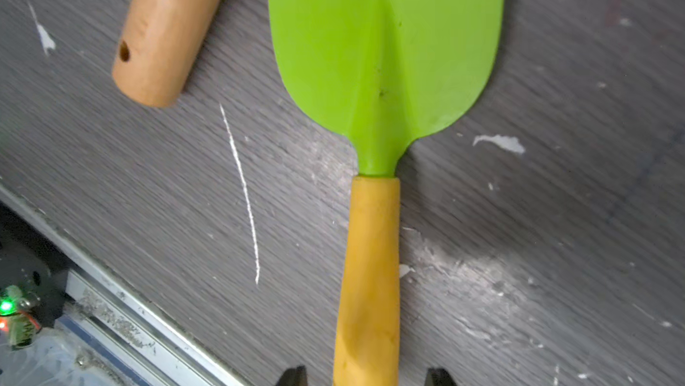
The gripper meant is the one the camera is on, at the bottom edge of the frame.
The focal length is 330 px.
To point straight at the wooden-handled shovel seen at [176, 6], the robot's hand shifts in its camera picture up.
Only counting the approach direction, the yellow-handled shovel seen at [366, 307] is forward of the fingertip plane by 2cm.
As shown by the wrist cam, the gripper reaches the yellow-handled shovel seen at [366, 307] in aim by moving up.
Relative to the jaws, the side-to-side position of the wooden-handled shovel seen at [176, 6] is 6cm left.
